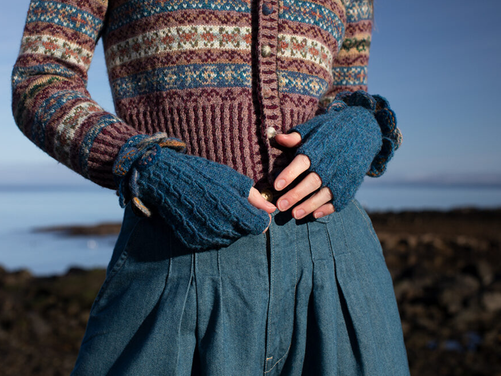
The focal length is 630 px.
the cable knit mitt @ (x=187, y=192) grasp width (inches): 3.7
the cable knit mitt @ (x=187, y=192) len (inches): 7.9
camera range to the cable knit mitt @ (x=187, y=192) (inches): 30.3
